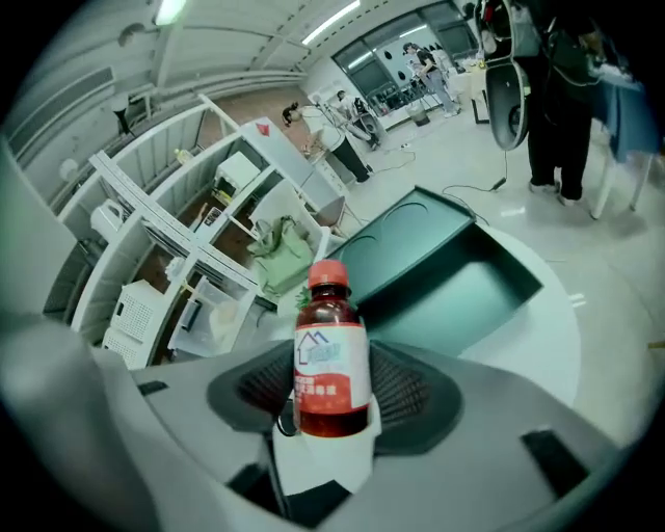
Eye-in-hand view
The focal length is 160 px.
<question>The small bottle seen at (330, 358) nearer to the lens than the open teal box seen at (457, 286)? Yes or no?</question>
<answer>yes</answer>
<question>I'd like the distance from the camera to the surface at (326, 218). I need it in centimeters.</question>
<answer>Around 131.7 centimeters.</answer>
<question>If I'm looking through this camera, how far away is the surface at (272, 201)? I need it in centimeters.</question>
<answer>Looks like 82.9 centimeters.</answer>
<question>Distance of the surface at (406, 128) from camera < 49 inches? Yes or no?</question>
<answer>no</answer>
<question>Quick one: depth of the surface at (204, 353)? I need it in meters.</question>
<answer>It's about 0.679 meters away.</answer>
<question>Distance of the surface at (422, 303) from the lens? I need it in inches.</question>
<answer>About 8.6 inches from the camera.</answer>
